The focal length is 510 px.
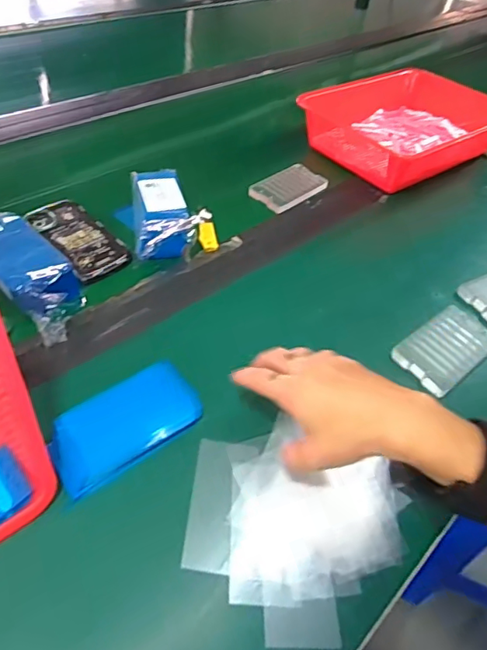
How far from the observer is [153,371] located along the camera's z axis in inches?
20.25

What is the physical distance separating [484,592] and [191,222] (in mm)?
883

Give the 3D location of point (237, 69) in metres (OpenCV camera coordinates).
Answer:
(-0.012, -0.568, 1.042)

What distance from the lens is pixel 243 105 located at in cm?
200.1

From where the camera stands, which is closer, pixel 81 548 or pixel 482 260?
pixel 81 548

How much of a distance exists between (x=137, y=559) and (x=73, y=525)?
0.247 ft

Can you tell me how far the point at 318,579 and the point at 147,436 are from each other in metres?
0.177

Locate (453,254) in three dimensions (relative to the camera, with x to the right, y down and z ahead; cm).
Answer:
(27.9, -9.8, 67.9)

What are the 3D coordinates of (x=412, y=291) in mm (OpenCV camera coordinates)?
(209, -47, 642)

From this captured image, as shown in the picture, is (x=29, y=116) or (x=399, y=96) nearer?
(x=29, y=116)

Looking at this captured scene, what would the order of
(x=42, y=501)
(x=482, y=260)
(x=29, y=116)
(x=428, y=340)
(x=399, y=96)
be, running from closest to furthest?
(x=42, y=501)
(x=428, y=340)
(x=482, y=260)
(x=29, y=116)
(x=399, y=96)

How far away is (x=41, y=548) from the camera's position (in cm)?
56.8

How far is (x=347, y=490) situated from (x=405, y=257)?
0.936 ft

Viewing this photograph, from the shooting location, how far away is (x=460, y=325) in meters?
0.628

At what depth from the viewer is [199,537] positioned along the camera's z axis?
0.455m

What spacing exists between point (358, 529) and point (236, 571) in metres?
0.109

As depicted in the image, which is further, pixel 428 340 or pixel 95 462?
pixel 428 340

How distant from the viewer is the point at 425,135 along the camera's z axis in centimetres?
88.9

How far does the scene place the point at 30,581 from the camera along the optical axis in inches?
21.85

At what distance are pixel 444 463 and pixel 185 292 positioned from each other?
1.111 feet

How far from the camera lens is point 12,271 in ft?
1.745

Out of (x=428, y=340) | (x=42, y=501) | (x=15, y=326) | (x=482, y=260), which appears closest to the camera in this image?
(x=42, y=501)

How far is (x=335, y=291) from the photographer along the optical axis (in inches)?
24.40
